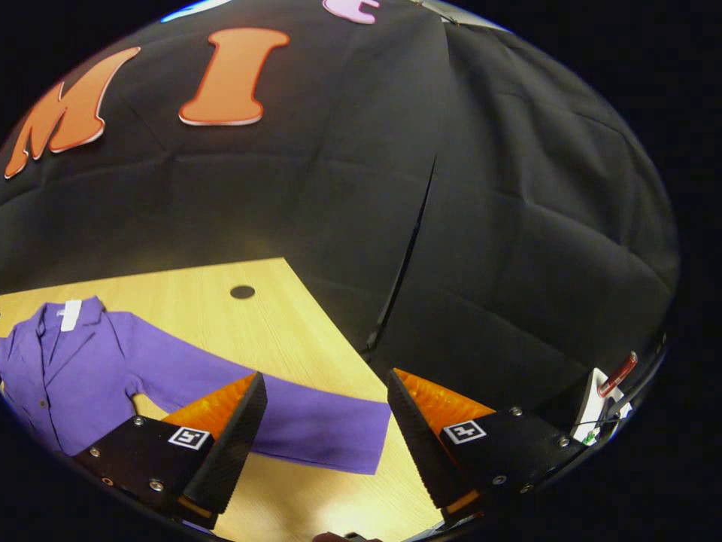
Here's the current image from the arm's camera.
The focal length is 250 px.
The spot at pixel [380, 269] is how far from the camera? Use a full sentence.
The z-distance from the camera to the spot at pixel [380, 269] is 0.763 meters.
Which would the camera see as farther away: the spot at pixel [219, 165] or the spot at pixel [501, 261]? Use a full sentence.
Of the spot at pixel [219, 165] and the spot at pixel [501, 261], the camera is farther from the spot at pixel [501, 261].
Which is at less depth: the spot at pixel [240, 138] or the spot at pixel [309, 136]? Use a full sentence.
The spot at pixel [240, 138] and the spot at pixel [309, 136] differ in depth, and the closer of them is the spot at pixel [240, 138].
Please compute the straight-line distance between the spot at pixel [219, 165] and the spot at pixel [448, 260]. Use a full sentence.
Measured in 3D, the distance from the spot at pixel [219, 165] to the spot at pixel [448, 260] is 0.625 meters.
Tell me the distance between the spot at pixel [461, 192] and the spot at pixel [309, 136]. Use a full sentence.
The spot at pixel [461, 192] and the spot at pixel [309, 136] sit about 0.417 meters from each other.
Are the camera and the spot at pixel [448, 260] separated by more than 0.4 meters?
Yes.
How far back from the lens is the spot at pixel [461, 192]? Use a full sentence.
In this image, the depth of the spot at pixel [461, 192] is roughly 0.588 meters.
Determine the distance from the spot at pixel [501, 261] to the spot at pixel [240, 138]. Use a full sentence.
The actual distance between the spot at pixel [501, 261] and the spot at pixel [240, 138] is close to 0.688 meters.
